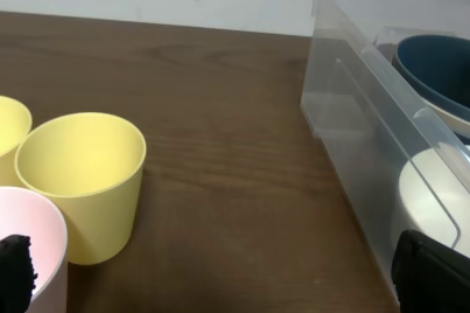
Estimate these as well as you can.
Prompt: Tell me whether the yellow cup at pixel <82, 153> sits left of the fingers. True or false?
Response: true

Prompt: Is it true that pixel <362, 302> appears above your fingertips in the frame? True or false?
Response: false

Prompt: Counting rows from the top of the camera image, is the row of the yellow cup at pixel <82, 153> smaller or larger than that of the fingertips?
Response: smaller

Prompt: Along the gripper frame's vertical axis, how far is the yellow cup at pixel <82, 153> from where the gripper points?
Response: 7.1 cm down

